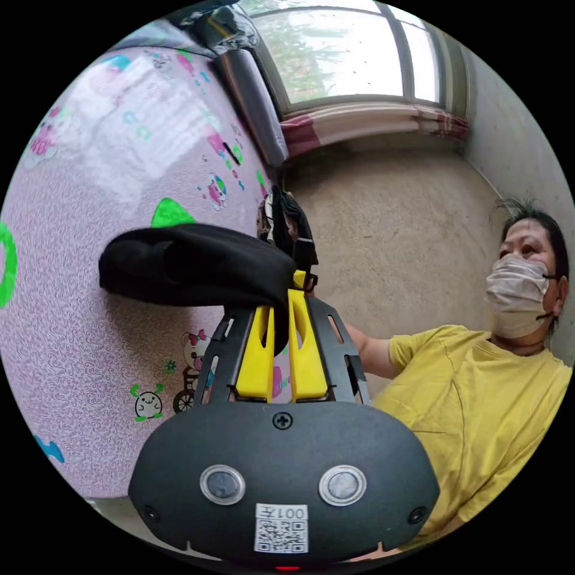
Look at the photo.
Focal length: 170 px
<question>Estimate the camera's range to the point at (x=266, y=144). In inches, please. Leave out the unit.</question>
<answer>37.4</answer>
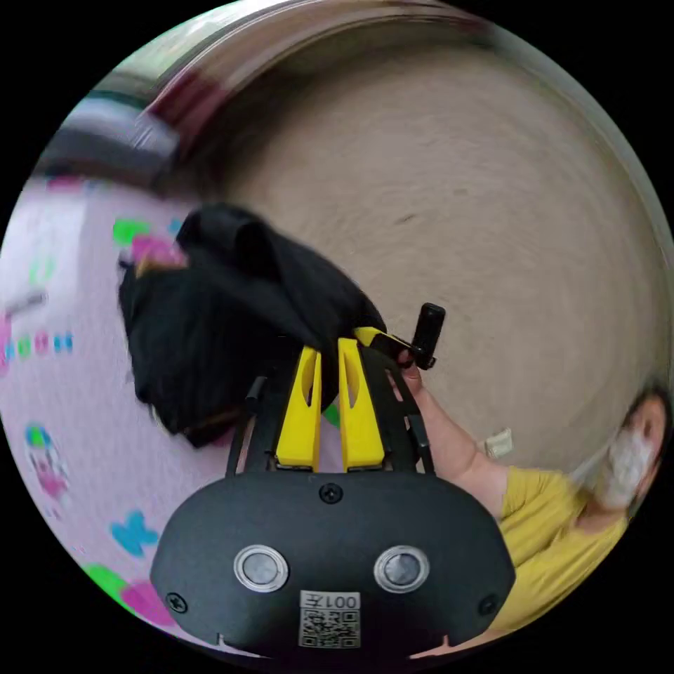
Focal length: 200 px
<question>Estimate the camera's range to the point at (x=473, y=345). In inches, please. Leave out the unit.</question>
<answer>18.3</answer>
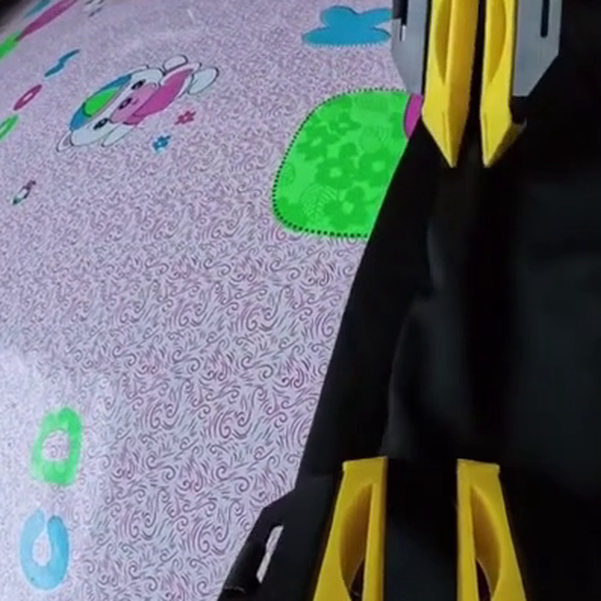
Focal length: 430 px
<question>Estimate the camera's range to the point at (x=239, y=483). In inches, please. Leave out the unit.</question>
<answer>8.0</answer>
